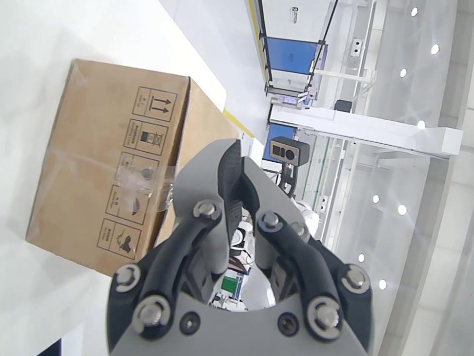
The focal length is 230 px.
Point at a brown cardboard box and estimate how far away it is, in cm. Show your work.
Position in the image: (123, 131)
Endpoints: (102, 272), (163, 73)
Size in pixels = sqrt((163 - 102)^2 + (272 - 73)^2) = 208 px
True size: about 22.3 cm
Distance from the camera = focal length * true size / size in pixels = 230 * 22.3 / 208 = 24.7 cm
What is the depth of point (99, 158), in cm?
25.1
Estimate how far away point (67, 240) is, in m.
0.253
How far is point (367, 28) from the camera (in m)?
5.440
